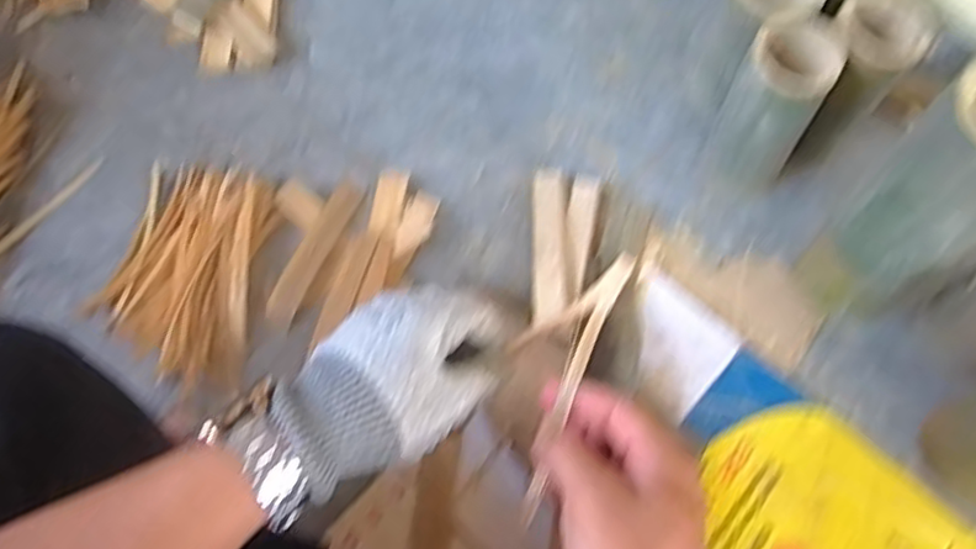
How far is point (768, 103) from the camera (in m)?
0.63
